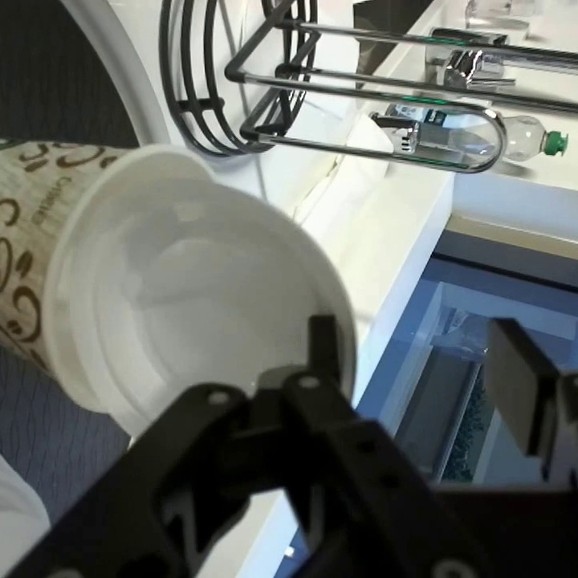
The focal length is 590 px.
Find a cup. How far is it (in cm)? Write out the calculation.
Position in the image: (120, 266)
Endpoints: (47, 370), (192, 154)
Span in pixels = sqrt((192 - 47)^2 + (370 - 154)^2) = 260 px
Actual span: about 8.1 cm
Depth = focal length * actual span / span in pixels = 590 * 8.1 / 260 = 18.4 cm
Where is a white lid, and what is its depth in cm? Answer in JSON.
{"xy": [195, 283], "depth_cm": 18.3}
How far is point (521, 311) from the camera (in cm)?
88.8
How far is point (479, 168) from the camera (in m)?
0.34
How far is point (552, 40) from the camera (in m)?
1.03
